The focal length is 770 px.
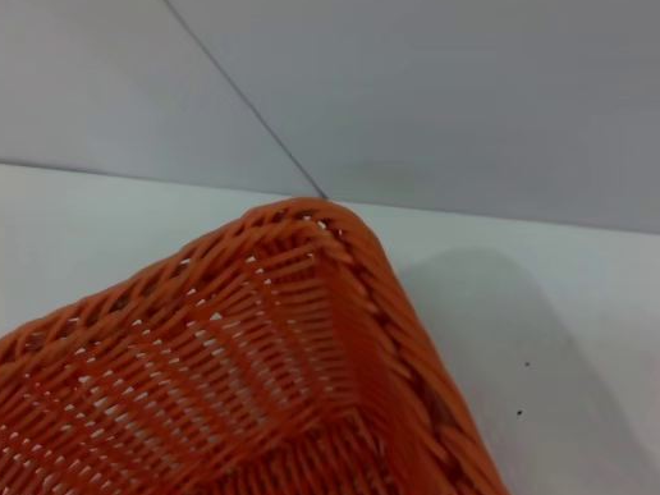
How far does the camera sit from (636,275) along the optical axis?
305mm

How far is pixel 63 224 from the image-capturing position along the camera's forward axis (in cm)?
46.3

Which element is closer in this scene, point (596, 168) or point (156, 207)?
point (596, 168)

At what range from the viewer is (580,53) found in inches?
9.82

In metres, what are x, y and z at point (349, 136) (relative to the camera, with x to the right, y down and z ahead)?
(0.009, -0.049, 0.339)

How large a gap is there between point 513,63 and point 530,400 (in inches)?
4.95

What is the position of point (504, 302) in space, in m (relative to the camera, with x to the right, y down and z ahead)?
(0.073, 0.023, 0.323)

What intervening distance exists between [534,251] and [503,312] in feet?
0.10

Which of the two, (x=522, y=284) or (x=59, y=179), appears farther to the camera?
(x=59, y=179)

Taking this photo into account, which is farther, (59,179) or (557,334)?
(59,179)

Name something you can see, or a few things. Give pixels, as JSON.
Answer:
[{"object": "orange basket", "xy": [307, 374]}]

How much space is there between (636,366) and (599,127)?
89 millimetres

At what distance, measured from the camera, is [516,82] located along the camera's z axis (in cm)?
27.1

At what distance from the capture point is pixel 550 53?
25.4cm

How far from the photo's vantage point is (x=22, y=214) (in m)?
0.49

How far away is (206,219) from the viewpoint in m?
0.41

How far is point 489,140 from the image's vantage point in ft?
1.00

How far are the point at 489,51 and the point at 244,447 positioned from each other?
0.578 feet
